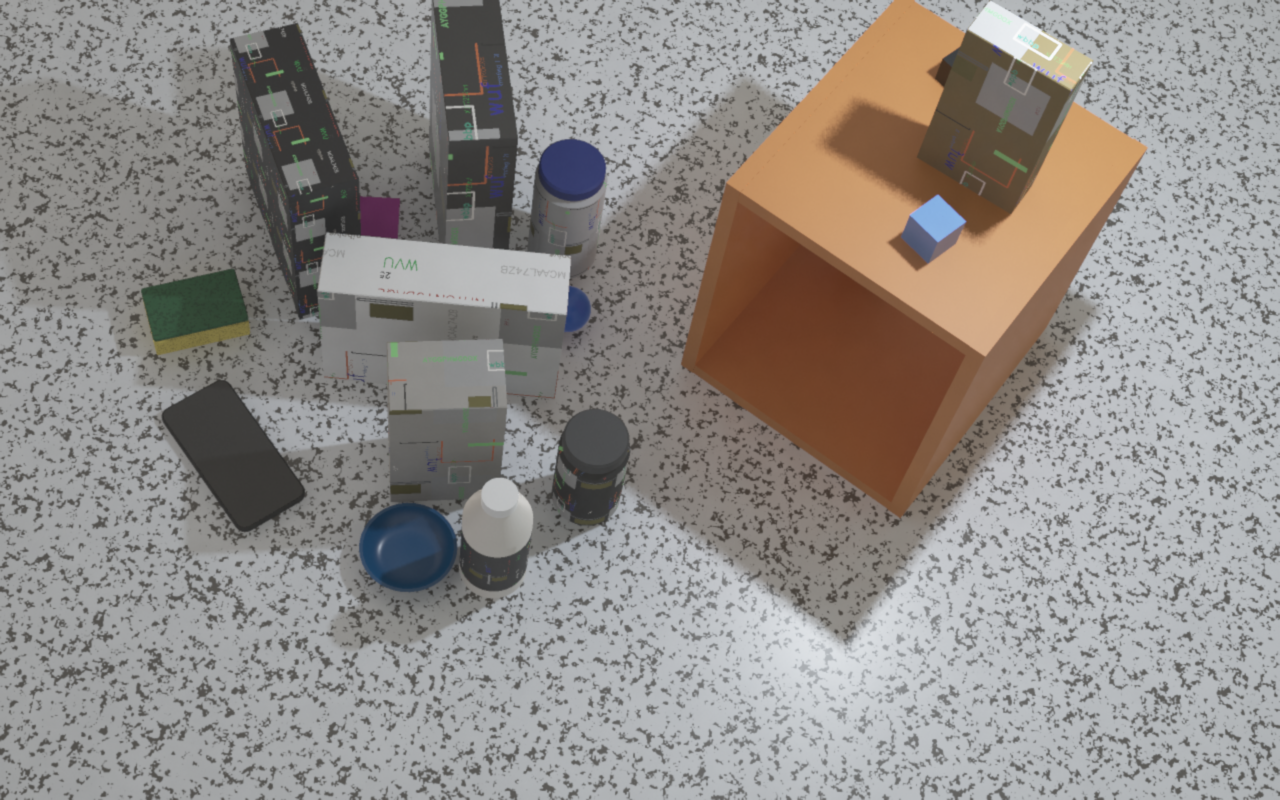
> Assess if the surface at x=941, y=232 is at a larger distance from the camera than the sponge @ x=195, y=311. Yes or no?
No.
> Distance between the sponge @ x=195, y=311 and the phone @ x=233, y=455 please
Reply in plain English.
0.5 ft
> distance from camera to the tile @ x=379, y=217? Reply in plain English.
Approximately 6.1 ft.
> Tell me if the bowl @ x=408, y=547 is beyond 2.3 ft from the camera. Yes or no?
Yes.
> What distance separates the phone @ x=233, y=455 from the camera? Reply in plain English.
The depth is 5.6 ft.
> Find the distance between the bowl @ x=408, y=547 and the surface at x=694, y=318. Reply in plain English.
Approximately 1.1 ft.
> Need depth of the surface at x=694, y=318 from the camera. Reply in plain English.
Maybe 5.7 ft.
